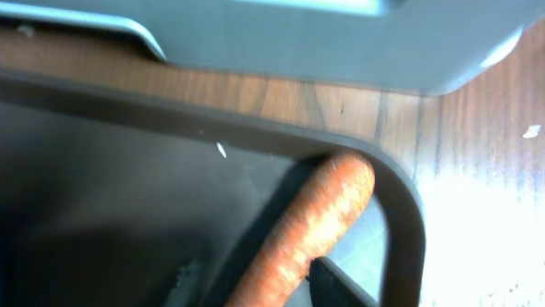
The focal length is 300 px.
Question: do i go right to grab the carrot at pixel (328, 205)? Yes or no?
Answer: yes

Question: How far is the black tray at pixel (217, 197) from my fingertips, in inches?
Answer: I estimate 2.4in.

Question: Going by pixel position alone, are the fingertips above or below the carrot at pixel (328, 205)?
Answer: In the photo, the fingertips are below the carrot at pixel (328, 205).

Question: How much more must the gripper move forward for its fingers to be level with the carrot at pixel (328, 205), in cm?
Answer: 3.4cm ahead.

